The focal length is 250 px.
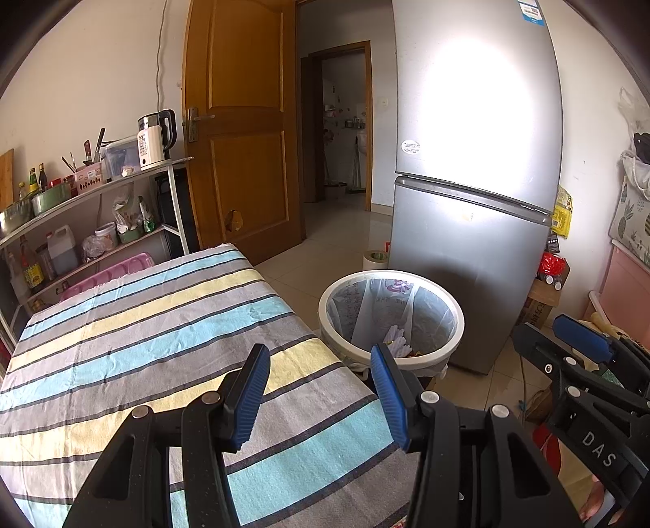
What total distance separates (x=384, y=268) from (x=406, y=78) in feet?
2.376

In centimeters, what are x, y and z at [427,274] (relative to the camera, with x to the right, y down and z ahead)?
(32.4, -3.1, 72.7)

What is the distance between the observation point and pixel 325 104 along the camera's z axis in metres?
2.705

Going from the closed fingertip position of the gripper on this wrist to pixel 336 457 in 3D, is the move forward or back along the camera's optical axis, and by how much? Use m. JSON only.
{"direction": "forward", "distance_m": 0.028}

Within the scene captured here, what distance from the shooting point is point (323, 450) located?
16.4 centimetres

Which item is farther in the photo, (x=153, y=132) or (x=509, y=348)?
(x=509, y=348)

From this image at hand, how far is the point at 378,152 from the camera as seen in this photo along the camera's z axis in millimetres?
2229

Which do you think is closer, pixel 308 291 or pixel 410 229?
pixel 410 229

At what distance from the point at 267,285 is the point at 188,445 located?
33.5 centimetres

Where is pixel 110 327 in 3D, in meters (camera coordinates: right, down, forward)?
(-0.328, 0.066, 0.279)

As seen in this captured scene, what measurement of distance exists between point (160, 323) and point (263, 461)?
0.800 feet

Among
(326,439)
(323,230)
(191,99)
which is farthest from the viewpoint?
(323,230)

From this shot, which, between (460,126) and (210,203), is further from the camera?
(210,203)

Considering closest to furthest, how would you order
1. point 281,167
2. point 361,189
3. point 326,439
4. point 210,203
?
point 326,439, point 210,203, point 281,167, point 361,189

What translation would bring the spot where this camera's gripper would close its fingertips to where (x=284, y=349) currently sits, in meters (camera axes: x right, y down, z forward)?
(-0.041, 0.036, 0.131)

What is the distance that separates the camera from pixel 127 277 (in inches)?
16.01

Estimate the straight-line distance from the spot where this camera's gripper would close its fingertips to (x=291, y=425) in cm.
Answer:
10.2

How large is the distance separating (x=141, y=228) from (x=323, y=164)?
2418mm

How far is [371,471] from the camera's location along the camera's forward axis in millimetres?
145

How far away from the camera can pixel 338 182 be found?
10.755 ft

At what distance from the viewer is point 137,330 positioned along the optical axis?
0.278m

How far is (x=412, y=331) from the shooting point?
0.499m

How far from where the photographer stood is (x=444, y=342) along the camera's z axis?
0.392 metres

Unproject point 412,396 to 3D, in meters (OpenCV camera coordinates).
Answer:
(0.031, 0.039, 0.076)

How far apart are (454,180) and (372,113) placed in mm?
2075

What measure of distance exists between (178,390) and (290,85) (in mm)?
1687

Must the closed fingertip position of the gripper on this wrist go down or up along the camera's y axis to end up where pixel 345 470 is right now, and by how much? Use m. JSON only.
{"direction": "down", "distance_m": 0.104}
